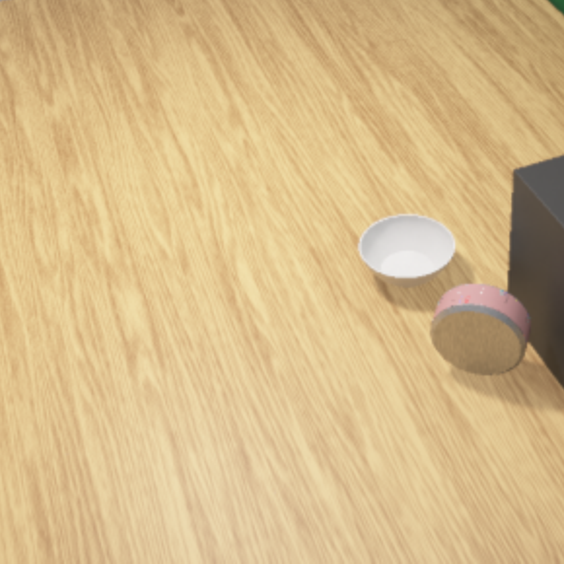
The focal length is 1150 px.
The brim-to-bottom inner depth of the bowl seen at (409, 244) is 0.030 m.
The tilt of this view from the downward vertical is 48°.
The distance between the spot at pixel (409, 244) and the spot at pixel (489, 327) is 0.193 m.
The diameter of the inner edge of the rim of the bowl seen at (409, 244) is 0.090 m.
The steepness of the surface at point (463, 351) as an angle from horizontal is 90°.
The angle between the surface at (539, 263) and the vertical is 0°.
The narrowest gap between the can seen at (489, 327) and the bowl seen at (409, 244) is 0.055 m.
